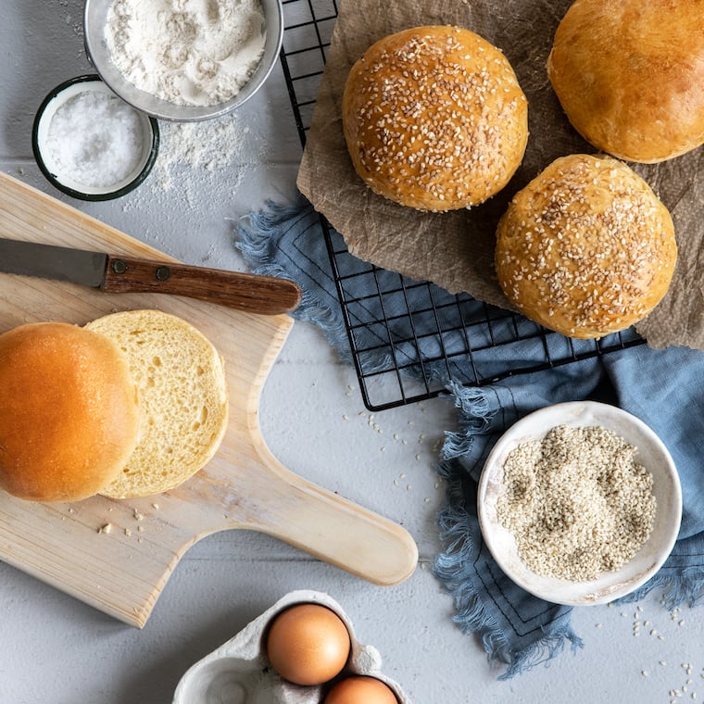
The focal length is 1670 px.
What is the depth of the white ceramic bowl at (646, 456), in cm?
95.0
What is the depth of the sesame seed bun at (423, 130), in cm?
89.4
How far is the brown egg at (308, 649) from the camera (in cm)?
91.6
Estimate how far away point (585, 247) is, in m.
0.90
